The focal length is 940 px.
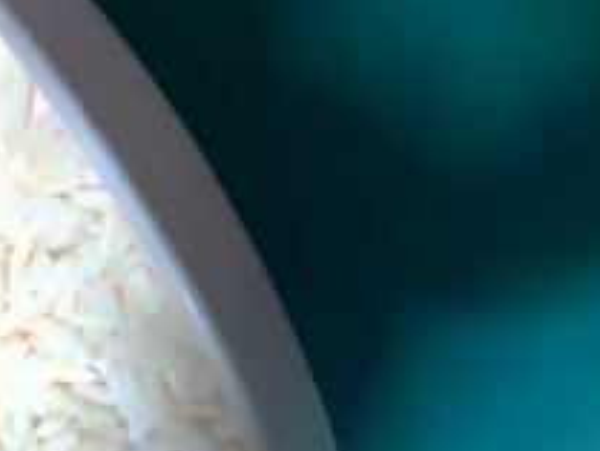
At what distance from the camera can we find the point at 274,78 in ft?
0.385

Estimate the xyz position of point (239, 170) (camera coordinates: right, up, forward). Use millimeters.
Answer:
(-8, 7, 123)

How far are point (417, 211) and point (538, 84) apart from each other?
0.83 inches

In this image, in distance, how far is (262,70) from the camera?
0.117 meters

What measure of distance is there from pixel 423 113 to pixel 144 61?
3.7 centimetres

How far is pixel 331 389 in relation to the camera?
129 mm

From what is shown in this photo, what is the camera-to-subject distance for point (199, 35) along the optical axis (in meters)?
0.119

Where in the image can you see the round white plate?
(274, 409)

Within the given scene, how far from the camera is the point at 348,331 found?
12.5 centimetres

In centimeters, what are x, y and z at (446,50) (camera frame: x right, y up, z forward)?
(1.7, 2.0, 10.8)

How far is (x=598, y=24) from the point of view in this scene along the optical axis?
10.1cm

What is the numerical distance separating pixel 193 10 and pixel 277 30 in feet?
0.037

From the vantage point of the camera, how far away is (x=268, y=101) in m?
0.119

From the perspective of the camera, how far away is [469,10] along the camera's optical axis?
10.6cm
